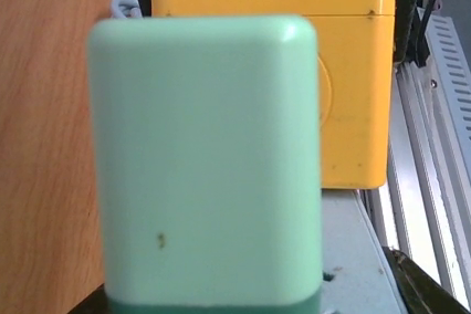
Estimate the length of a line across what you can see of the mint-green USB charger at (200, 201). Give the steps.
True span ~ 3.3 cm
Endpoints: (99, 205), (319, 198)
Span in the image = sqrt((319 - 99)**2 + (205 - 198)**2) = 220 px
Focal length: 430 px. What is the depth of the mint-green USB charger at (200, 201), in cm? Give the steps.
Depth = focal length * true span / span in the image = 430 * 3.3 / 220 = 6.5 cm
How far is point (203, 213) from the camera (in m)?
0.062
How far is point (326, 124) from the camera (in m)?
0.101
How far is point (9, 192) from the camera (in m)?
0.272
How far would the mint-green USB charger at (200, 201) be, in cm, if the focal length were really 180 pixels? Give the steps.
Depth = focal length * true span / span in the image = 180 * 3.3 / 220 = 2.7 cm
